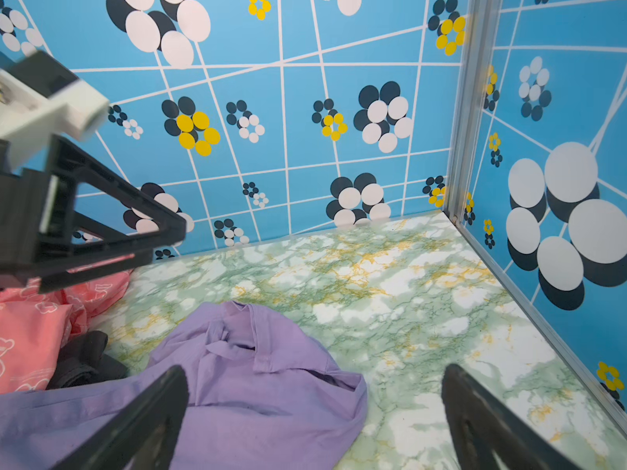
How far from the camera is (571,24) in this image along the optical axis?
32.5 cm

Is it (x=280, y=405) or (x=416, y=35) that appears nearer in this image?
(x=280, y=405)

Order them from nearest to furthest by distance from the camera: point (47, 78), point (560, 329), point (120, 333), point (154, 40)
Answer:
point (47, 78) < point (560, 329) < point (154, 40) < point (120, 333)

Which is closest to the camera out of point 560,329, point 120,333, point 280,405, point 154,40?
point 280,405

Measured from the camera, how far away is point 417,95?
52.8 cm

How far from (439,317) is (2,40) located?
33.87 inches

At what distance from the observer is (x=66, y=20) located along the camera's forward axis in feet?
1.42

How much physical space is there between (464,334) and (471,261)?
15.6 cm

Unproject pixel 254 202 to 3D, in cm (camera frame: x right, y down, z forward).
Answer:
(-14.4, -7.7, 64.6)

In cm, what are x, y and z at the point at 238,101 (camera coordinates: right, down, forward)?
(-14.9, -25.2, 52.0)

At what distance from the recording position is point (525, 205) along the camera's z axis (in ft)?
1.49

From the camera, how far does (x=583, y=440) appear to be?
291 millimetres

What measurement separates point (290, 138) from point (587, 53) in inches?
18.02

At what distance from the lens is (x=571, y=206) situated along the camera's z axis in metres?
0.37

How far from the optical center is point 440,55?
491 mm

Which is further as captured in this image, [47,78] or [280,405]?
[280,405]

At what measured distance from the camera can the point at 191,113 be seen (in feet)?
1.73

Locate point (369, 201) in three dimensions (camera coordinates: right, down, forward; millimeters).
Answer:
(142, -80, 659)

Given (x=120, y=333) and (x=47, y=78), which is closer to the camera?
(x=47, y=78)

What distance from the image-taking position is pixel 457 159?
58.6 cm

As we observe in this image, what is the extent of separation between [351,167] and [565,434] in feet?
1.67

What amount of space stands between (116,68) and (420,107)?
23.38 inches

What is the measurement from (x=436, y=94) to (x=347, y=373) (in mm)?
516
